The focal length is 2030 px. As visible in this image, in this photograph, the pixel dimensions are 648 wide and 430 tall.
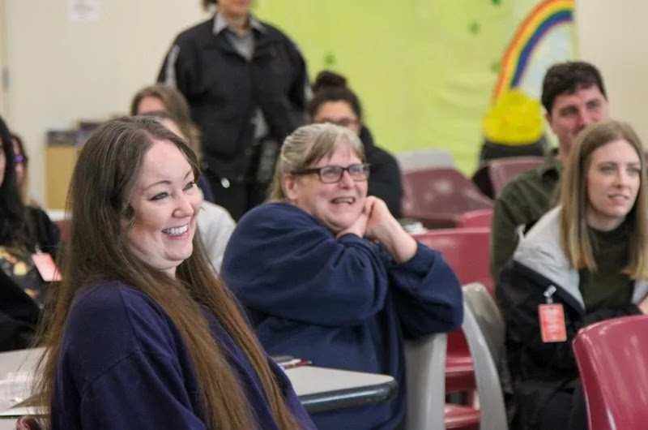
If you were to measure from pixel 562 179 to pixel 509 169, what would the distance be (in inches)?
177

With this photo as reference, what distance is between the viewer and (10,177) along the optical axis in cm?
583

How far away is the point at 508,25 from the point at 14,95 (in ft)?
11.2

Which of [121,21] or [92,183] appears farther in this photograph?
[121,21]

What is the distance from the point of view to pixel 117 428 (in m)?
2.86

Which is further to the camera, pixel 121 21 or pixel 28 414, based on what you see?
pixel 121 21

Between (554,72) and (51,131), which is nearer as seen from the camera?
(554,72)

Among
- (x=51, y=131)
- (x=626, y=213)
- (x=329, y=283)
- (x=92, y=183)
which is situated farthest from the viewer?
(x=51, y=131)

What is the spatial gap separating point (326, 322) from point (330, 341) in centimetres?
6

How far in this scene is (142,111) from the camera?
24.8 ft

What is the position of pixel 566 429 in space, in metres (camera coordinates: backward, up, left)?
(-5.27, -0.56, -0.63)

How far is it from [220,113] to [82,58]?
4.36 m

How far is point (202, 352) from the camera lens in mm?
3094

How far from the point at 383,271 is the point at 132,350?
7.19 feet

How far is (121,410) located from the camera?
2.87 meters

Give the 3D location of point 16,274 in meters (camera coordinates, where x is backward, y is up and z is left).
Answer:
(-5.53, -0.16, 0.84)

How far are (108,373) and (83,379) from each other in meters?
0.04

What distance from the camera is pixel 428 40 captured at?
45.7ft

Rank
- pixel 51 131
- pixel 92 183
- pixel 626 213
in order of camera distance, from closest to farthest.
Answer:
pixel 92 183 → pixel 626 213 → pixel 51 131

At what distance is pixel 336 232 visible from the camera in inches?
206

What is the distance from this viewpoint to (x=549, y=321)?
5437 millimetres

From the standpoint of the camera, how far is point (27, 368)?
422 cm

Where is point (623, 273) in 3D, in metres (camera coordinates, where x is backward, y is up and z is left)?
(-5.69, -0.16, -0.84)
